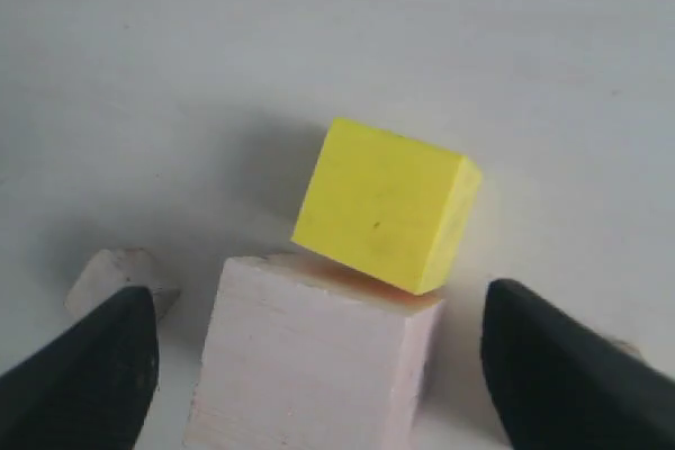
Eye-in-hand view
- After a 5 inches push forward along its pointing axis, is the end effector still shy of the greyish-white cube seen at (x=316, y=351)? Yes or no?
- no
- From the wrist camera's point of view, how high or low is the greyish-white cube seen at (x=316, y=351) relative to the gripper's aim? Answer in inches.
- down by 2.5 inches
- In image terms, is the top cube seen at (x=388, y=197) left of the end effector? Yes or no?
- no
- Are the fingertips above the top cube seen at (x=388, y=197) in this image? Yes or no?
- no
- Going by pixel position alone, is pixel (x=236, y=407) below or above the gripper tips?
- below
